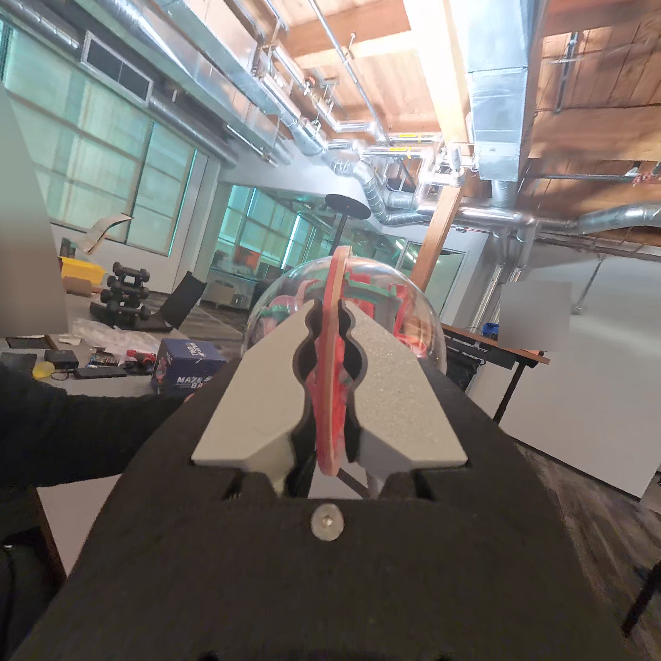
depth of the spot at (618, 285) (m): 3.7
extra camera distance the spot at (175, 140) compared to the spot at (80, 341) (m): 3.7
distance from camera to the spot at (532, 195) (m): 3.6
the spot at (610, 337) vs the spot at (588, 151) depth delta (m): 1.2
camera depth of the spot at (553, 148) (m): 2.6
